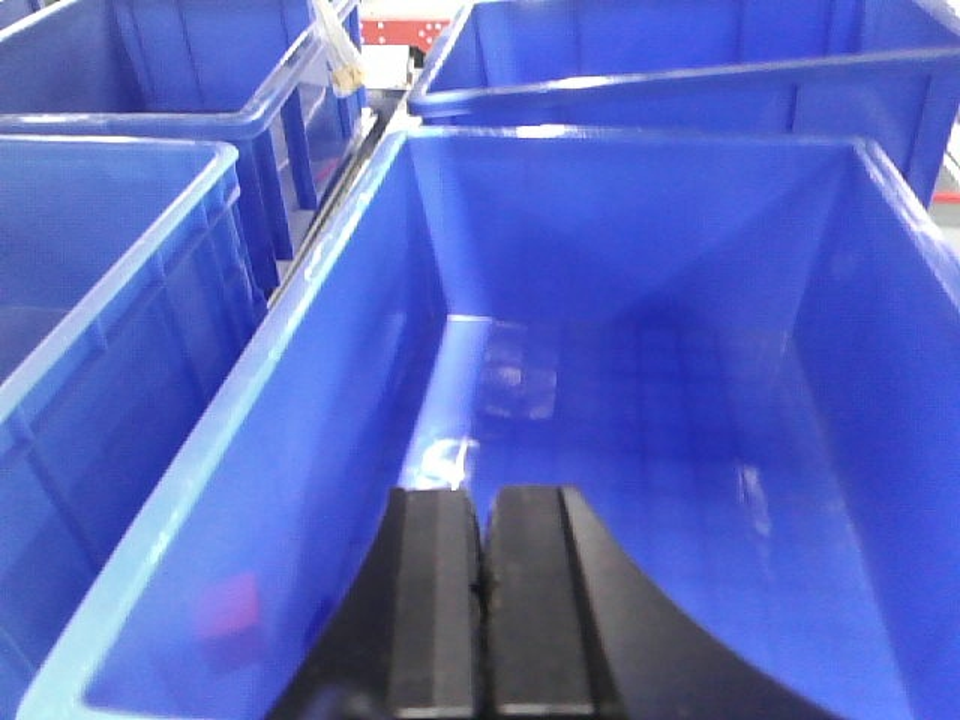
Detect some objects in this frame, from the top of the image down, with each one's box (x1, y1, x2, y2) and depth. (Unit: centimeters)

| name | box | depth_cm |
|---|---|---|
| blue plastic bin | [410, 0, 960, 201] | 58.3 |
| blue plastic bin | [0, 0, 360, 290] | 96.6 |
| blue plastic bin | [18, 129, 960, 720] | 59.9 |
| blue plastic bin | [0, 136, 264, 717] | 41.9 |

